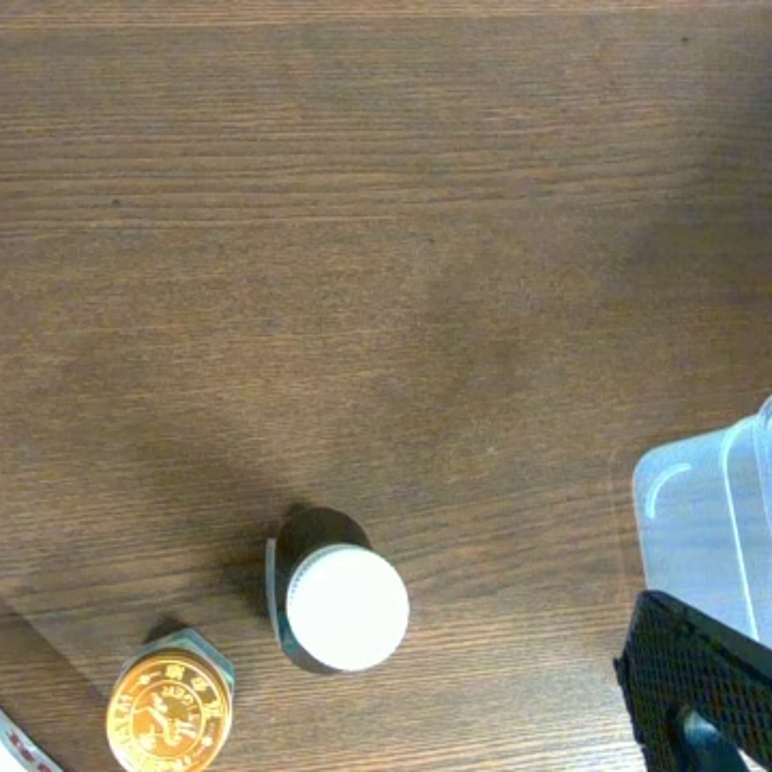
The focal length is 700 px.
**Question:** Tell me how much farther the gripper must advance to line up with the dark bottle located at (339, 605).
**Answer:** 0.06 m or so.

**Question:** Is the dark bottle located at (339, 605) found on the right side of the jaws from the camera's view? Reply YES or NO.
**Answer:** YES

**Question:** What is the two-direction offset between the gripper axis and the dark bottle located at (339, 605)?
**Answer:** The gripper should go 0.01 m to the right and 0.05 m down.

